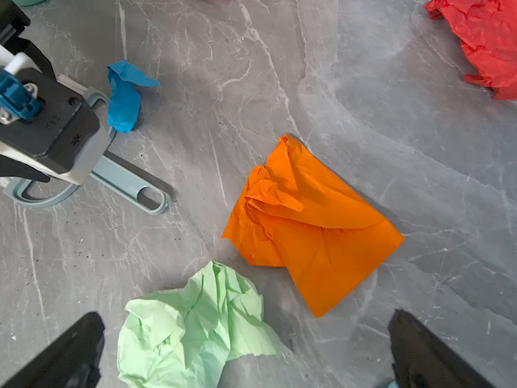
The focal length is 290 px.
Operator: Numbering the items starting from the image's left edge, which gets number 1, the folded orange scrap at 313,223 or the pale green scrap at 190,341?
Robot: the pale green scrap
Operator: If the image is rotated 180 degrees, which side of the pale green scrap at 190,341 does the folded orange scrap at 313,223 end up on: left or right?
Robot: left
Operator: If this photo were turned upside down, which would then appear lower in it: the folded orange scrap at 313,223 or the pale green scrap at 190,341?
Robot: the folded orange scrap
